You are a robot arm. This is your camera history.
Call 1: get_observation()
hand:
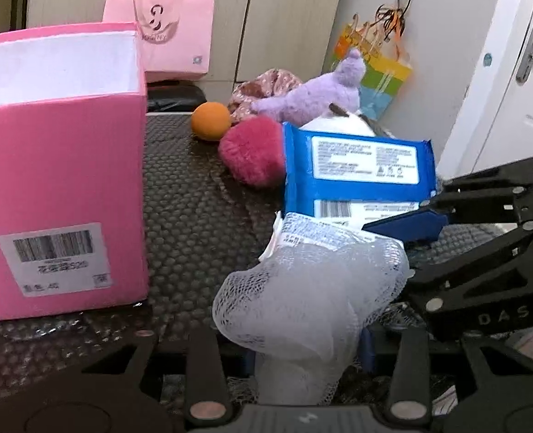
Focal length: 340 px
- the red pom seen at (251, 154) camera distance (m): 0.268
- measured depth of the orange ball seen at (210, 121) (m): 0.323
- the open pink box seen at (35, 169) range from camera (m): 0.104
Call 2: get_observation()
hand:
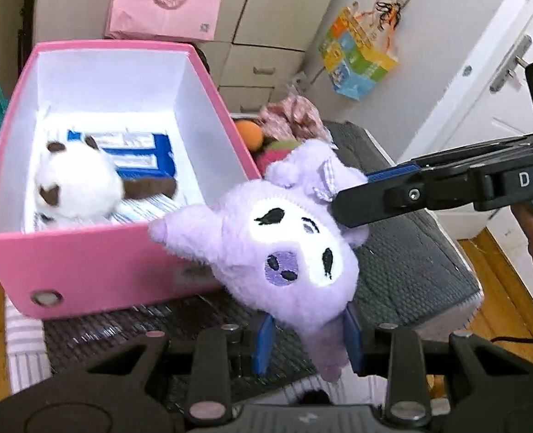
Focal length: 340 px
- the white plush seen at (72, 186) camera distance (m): 0.255
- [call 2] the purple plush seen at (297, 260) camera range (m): 0.135
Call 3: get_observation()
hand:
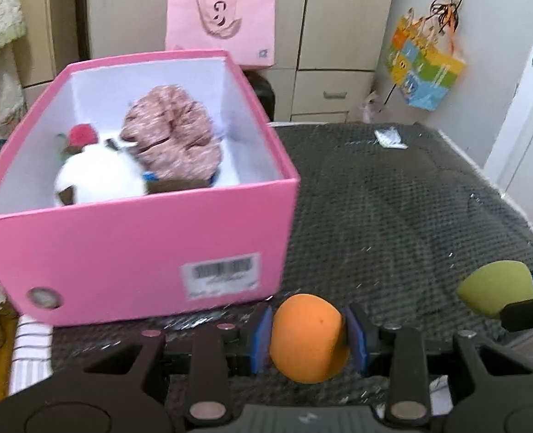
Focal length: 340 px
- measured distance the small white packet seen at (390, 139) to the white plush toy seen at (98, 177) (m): 0.393
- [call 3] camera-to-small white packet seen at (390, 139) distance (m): 0.470
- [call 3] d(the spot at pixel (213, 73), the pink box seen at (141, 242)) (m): 0.289
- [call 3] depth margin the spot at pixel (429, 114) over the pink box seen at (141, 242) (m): 0.812
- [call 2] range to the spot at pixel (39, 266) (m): 0.182
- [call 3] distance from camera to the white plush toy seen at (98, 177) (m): 0.253
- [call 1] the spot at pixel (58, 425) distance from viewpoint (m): 0.048
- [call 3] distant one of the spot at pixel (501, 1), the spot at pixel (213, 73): spot at pixel (501, 1)
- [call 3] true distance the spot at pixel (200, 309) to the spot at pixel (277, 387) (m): 0.081
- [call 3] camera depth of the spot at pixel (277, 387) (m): 0.201
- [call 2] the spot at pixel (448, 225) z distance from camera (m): 1.430
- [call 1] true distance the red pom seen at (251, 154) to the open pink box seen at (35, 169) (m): 0.182
